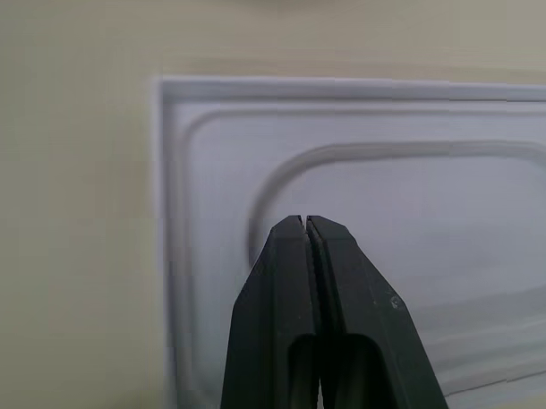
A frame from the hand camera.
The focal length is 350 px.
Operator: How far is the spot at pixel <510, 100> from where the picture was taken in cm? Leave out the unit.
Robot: 14.4
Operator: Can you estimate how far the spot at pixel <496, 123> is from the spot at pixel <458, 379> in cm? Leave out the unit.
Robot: 9.7
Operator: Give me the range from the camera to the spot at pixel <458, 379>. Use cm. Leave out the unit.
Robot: 10.3
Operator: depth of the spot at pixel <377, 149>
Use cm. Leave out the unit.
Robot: 12.5
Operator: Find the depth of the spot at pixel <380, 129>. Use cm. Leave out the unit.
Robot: 12.7
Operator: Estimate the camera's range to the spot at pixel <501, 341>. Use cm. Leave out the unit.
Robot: 11.0
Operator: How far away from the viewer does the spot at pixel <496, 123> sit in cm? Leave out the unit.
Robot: 13.9
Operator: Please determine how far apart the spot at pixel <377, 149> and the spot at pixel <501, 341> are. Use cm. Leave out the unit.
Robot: 7.3
